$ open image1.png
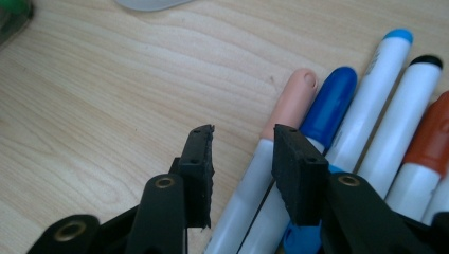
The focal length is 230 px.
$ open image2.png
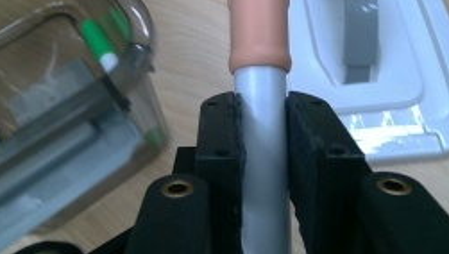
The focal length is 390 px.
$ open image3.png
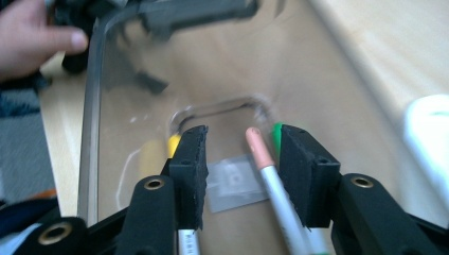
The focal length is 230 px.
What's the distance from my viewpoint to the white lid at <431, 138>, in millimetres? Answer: roughly 240 millimeters
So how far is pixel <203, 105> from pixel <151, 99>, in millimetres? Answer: roughly 69 millimeters
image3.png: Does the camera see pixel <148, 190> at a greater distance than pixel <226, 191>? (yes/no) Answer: no
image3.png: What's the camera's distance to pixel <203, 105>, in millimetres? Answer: roughly 282 millimeters
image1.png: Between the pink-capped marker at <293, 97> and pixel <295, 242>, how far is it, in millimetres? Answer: roughly 74 millimeters
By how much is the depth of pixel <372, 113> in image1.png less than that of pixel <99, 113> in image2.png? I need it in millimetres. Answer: 58 millimeters
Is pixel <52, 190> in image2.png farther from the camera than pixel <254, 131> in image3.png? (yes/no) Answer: no
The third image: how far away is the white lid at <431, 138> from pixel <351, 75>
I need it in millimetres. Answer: roughly 108 millimeters
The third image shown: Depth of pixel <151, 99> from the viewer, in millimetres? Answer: roughly 291 millimeters
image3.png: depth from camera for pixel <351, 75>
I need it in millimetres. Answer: roughly 290 millimeters
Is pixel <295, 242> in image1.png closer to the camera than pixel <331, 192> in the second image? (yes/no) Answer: no
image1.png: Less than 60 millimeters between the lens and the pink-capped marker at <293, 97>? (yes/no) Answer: no
